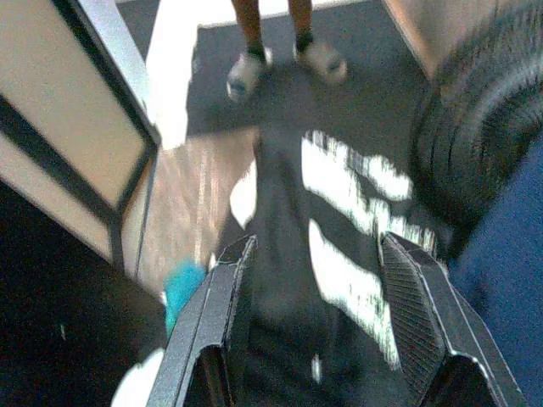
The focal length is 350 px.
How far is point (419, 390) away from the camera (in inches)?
2.96

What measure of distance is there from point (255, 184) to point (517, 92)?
333 mm

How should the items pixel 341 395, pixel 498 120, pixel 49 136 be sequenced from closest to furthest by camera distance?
1. pixel 341 395
2. pixel 498 120
3. pixel 49 136

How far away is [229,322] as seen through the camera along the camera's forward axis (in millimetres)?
73

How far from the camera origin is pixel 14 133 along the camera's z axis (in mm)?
655

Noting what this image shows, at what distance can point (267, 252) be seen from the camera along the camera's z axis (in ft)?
0.732

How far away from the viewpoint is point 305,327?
19.8 cm

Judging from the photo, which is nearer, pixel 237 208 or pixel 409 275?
pixel 409 275

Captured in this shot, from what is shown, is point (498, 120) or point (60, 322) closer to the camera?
point (60, 322)

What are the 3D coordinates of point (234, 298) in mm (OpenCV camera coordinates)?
(-9, 21, 79)

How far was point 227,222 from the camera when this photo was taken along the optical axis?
0.291m

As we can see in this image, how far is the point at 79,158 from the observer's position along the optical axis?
31.66 inches

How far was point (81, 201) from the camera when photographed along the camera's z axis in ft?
2.661

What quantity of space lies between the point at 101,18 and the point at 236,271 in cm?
101.5

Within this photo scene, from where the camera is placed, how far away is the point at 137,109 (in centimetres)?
97.1

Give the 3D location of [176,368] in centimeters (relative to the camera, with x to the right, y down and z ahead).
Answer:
(-1.8, 3.0, 6.4)

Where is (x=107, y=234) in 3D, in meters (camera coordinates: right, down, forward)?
(-0.428, 0.078, 0.889)

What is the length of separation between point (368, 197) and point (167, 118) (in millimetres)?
1008

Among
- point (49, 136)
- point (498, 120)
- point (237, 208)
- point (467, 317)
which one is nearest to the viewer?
point (467, 317)

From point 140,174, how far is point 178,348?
3.348ft

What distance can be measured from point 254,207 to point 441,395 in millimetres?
202

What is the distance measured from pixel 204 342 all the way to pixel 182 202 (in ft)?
3.008

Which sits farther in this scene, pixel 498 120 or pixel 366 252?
pixel 498 120
